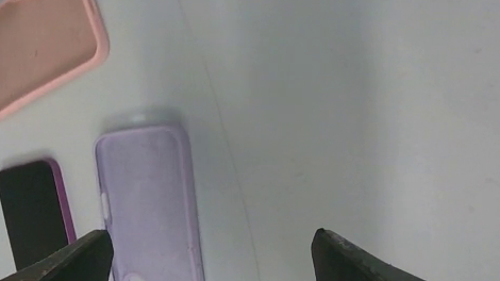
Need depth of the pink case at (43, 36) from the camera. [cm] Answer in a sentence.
The estimated depth of the pink case at (43, 36) from the camera is 32 centimeters.
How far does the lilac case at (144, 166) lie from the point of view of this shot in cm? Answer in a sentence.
The camera's distance to the lilac case at (144, 166) comes out to 30 centimeters.
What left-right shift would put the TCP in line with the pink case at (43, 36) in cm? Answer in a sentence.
Measured sideways from the fingers, the position of the pink case at (43, 36) is 13 centimeters left.
